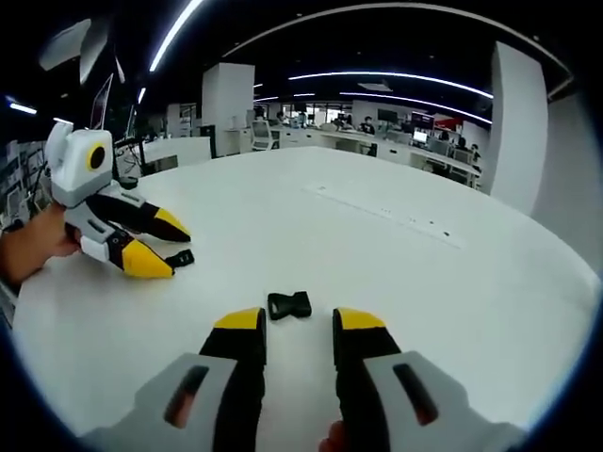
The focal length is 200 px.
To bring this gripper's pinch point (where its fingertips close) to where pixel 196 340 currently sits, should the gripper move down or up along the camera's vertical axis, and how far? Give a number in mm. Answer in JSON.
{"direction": "down", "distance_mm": 25}

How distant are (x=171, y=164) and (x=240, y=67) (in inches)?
147.01

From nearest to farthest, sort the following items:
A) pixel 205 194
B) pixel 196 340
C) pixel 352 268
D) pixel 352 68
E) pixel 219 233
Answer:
pixel 196 340 → pixel 352 268 → pixel 219 233 → pixel 205 194 → pixel 352 68

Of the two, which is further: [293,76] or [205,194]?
[293,76]

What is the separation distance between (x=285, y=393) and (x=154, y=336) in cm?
10.2

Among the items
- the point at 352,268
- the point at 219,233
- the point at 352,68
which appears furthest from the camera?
the point at 352,68

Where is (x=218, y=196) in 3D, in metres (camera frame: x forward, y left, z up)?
(0.318, 0.144, 0.050)

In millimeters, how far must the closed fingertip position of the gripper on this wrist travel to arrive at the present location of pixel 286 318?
24

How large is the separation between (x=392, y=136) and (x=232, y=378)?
4.738 metres

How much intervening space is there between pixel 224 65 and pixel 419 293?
17.276 ft

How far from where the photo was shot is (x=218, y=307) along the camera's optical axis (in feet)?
0.432

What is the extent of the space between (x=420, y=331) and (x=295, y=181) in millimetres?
354

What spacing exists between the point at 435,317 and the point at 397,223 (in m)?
0.158

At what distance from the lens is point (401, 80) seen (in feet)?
11.427

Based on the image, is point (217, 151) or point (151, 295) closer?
point (151, 295)

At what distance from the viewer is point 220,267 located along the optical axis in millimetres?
169

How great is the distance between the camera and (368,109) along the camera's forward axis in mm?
4531

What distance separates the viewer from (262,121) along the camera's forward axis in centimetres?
293.0

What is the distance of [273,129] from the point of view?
300.1 centimetres

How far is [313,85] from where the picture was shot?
15.643 feet

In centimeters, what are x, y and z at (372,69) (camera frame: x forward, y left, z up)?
(348.0, -175.0, 384.2)

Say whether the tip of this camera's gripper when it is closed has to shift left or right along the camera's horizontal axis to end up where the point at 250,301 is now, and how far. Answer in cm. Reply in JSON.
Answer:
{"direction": "left", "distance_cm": 5.1}

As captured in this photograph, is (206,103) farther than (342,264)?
Yes

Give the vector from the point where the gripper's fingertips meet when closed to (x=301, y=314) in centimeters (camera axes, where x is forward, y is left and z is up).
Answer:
(0.0, 1.1, -0.8)

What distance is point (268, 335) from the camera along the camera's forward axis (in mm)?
117

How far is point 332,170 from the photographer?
49.2 centimetres

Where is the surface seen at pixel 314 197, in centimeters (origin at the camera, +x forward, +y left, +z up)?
(32.6, -2.1, 4.7)
